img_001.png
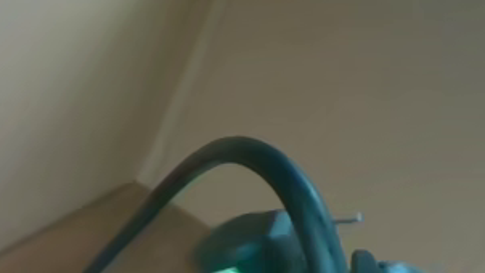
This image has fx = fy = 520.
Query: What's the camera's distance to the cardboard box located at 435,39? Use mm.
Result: 821 millimetres
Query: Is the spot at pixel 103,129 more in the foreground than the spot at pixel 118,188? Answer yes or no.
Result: yes
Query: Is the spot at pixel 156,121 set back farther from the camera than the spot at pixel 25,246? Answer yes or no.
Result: yes
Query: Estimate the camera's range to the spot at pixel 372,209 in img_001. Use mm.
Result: 951 millimetres
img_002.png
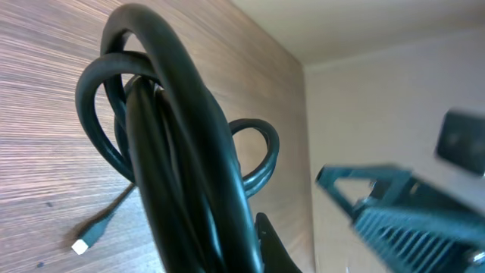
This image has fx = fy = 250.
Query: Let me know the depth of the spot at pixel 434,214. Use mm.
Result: 135 millimetres
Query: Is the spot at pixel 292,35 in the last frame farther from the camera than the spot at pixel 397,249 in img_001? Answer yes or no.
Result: no
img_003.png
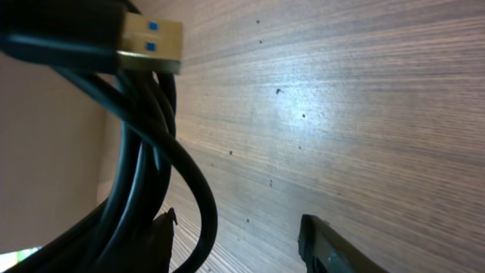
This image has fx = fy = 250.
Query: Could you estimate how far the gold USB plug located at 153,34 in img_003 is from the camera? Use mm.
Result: 63 millimetres
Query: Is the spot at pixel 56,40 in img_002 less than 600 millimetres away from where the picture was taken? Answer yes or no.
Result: yes
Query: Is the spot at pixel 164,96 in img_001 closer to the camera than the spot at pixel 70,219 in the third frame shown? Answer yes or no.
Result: no
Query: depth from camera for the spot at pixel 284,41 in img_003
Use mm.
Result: 285 millimetres
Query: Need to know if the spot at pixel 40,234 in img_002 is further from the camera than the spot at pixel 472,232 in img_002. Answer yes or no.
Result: yes
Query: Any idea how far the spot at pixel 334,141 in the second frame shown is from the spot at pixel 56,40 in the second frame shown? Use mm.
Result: 821 millimetres
